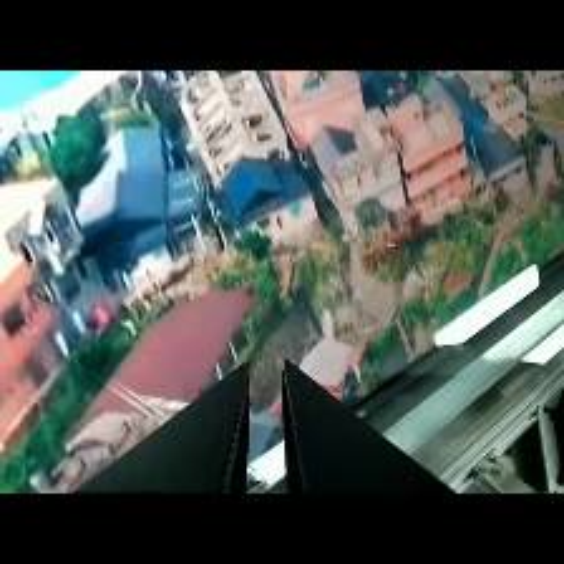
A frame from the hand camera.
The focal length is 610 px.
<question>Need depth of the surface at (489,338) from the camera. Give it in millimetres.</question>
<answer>663 millimetres</answer>
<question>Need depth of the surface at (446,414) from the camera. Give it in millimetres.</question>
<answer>617 millimetres</answer>
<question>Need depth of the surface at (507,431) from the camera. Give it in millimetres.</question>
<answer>667 millimetres</answer>
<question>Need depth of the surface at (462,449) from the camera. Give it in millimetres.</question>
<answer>639 millimetres</answer>
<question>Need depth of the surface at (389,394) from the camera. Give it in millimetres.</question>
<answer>597 millimetres</answer>
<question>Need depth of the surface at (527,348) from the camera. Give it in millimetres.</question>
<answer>689 millimetres</answer>
